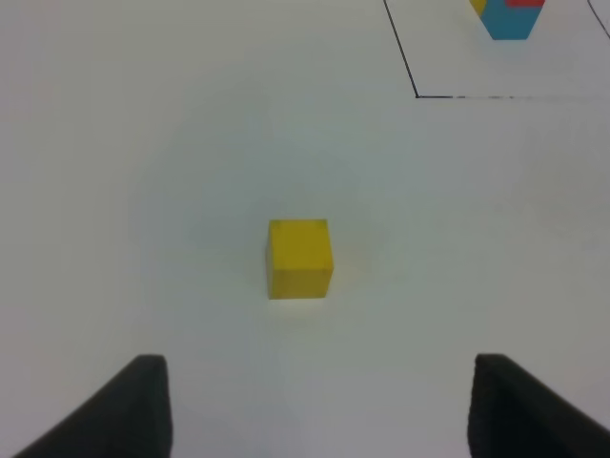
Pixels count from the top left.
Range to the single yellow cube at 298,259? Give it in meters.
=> 0.365 m.
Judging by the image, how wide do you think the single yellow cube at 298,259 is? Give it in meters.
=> 0.039 m.
